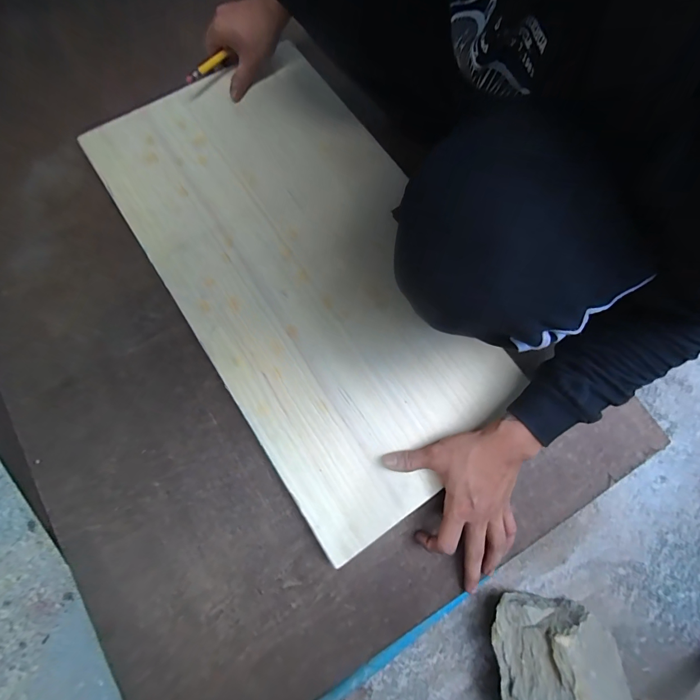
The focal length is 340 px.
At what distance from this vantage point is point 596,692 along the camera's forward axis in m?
0.415

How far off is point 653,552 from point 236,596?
1.981ft

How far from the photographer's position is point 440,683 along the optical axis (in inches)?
18.60

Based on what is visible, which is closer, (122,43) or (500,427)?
(500,427)

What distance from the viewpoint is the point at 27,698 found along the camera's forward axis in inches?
18.06

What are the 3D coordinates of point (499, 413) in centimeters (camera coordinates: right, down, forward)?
(19.7, 8.3, 44.2)

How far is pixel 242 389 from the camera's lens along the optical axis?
44.4 cm

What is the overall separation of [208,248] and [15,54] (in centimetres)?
68.0

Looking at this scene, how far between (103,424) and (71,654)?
33.0 cm

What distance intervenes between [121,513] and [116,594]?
0.296ft

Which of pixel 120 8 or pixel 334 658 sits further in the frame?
pixel 120 8

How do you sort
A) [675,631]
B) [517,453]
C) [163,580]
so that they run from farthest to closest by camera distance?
[675,631]
[163,580]
[517,453]

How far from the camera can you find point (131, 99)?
2.552ft

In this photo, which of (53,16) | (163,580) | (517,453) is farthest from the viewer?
(53,16)

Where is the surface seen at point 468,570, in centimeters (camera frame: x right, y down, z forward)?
(14.0, 26.0, 39.9)

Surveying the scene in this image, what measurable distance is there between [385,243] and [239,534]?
0.442 metres

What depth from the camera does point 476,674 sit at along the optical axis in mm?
472

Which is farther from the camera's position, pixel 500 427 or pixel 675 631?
pixel 675 631

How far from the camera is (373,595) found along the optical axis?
1.359 feet

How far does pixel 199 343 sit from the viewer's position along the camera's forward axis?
0.465 m

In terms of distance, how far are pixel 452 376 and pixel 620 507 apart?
1.191 ft

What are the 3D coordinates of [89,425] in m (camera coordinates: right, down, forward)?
(-0.344, 0.099, 0.446)

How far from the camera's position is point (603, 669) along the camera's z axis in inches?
17.21
